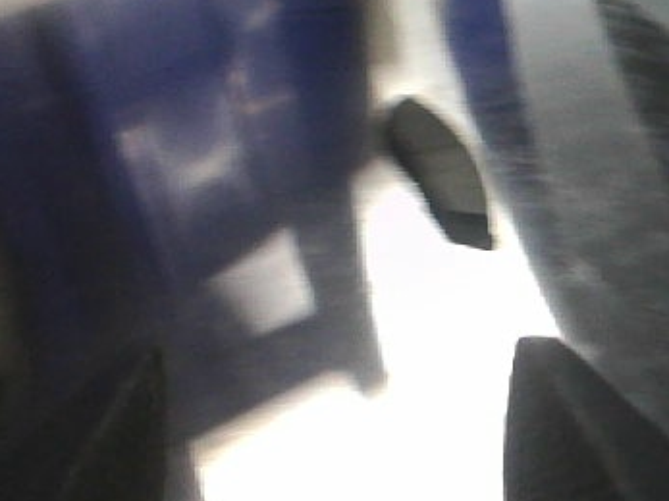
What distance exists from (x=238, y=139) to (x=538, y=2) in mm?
255

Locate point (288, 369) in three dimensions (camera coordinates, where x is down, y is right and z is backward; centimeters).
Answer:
(4.9, -1.9, -40.4)

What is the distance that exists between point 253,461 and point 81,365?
3.34 inches

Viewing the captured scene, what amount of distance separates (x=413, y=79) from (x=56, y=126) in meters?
0.21

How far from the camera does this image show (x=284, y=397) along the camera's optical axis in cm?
39.3

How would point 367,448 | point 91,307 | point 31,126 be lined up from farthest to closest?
point 31,126 → point 91,307 → point 367,448

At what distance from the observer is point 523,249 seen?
460 millimetres

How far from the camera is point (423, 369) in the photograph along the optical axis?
406 millimetres

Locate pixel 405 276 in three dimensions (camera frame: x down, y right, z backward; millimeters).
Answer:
(12, 33, -444)

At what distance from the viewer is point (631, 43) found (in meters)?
0.60

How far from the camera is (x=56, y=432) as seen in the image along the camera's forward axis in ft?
0.31

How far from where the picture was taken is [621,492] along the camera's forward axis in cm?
8.6

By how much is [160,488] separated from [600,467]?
0.05 m

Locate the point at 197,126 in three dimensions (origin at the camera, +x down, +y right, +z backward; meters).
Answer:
(-0.069, -0.076, -0.526)

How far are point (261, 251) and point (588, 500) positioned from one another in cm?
36.5

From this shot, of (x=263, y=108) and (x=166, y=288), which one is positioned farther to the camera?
(x=263, y=108)

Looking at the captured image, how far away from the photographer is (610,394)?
10.3 cm

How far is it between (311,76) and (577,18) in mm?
194

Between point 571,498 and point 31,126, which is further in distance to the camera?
point 31,126

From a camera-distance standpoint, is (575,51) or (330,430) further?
(575,51)

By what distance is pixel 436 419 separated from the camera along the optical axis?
0.39 metres

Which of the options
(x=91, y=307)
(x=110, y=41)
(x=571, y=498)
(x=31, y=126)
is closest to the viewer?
(x=571, y=498)

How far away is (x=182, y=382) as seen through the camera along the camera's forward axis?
396 millimetres
